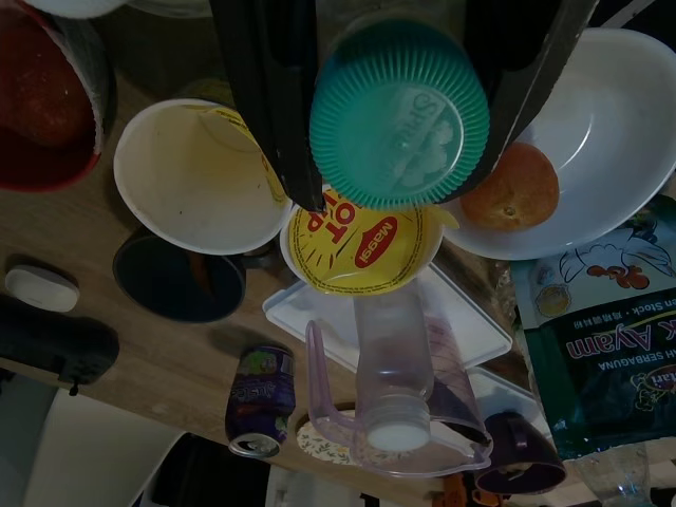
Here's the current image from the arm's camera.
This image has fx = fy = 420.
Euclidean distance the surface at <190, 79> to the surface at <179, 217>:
8.5 cm
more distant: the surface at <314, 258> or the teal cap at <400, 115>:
the surface at <314, 258>
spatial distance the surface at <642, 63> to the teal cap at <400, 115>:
20.9 cm
